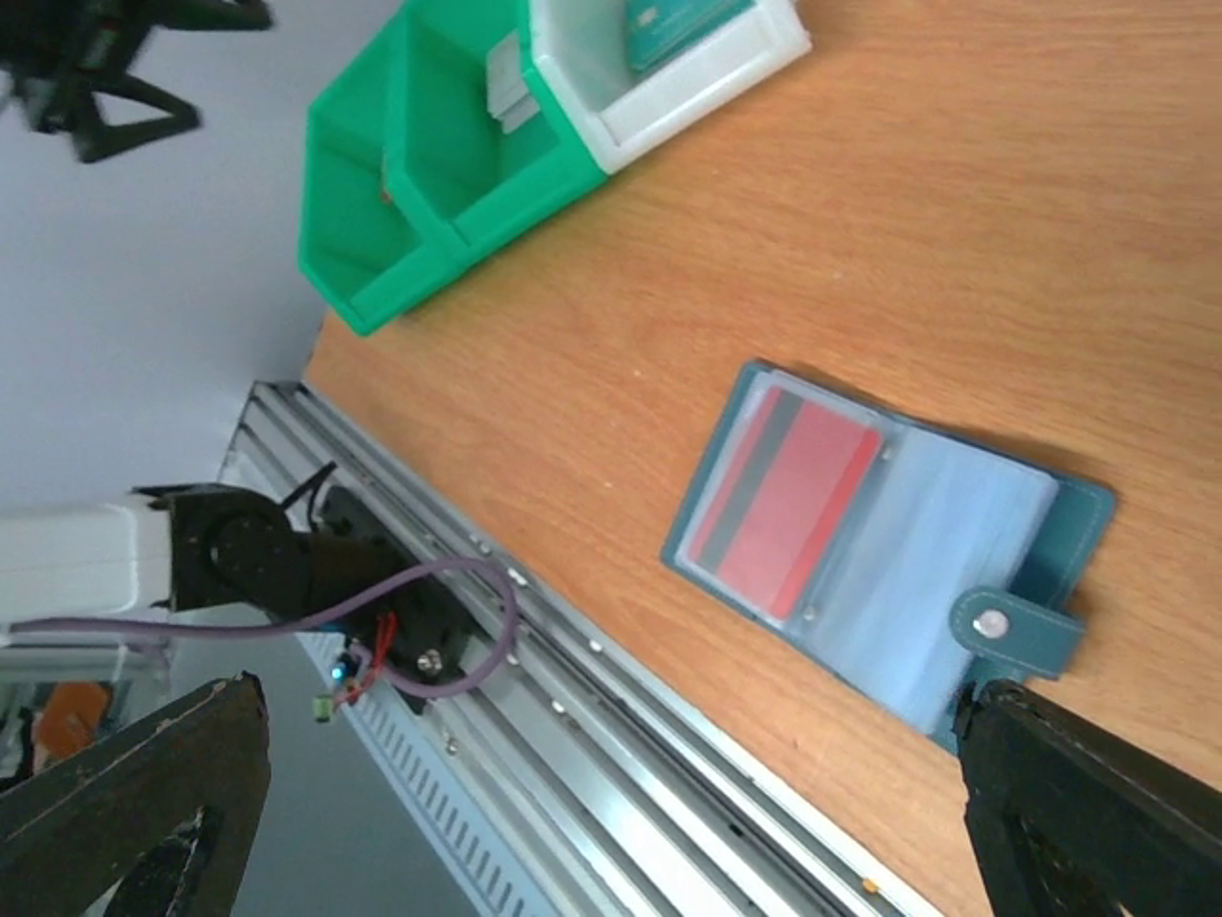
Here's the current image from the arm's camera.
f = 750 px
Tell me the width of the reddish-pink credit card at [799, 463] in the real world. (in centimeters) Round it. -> I'd estimate 5 cm.
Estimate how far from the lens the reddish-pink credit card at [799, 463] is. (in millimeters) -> I'd estimate 310 mm.
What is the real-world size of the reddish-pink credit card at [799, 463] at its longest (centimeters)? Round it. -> It measures roughly 8 cm.
